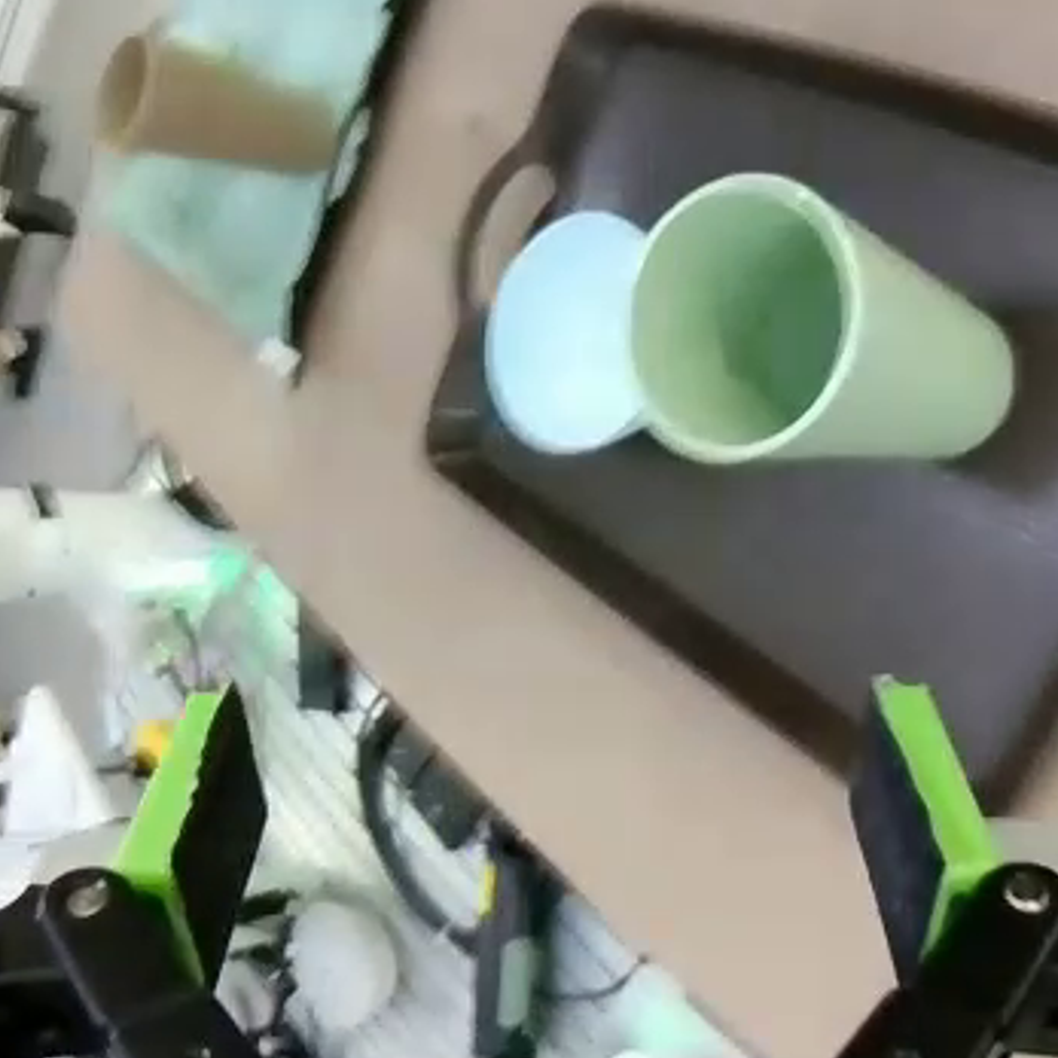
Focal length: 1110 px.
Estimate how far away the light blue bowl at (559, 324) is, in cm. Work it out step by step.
True span: about 11.3 cm
Opposite edges: (562, 453), (566, 218)
Span in pixels = sqrt((566 - 562)^2 + (453 - 218)^2) = 235 px
Depth = focal length * true span / span in pixels = 1110 * 11.3 / 235 = 53.4 cm
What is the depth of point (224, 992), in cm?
100.2
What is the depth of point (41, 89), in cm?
379.4
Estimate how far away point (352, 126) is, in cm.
73.9
